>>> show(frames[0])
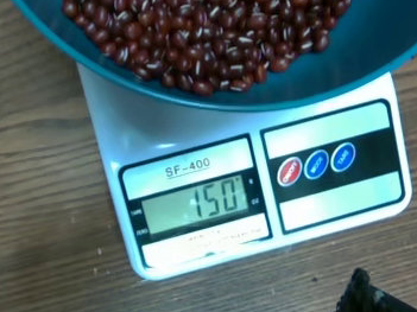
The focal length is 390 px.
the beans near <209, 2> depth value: 17 centimeters
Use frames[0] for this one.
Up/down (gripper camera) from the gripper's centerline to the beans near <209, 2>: up
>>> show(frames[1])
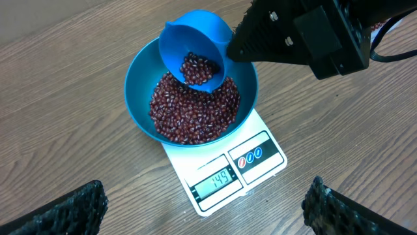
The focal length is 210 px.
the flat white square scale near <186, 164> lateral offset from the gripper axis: left 3 centimeters
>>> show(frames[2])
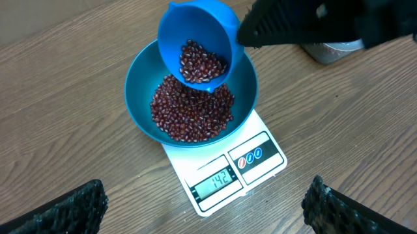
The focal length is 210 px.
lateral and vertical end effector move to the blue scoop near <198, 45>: left 1 centimeter / up 4 centimeters
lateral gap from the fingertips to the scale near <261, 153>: right 8 centimeters
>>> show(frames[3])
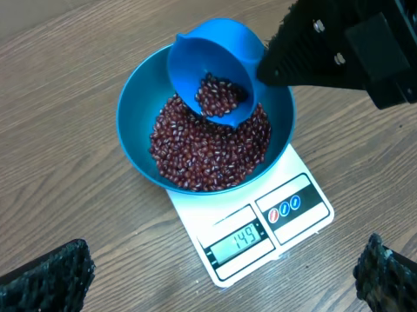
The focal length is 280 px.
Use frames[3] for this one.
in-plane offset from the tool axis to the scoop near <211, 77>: left 2 centimeters / up 2 centimeters
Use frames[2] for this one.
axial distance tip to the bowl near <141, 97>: 21 centimeters
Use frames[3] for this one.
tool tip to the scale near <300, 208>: 23 centimeters
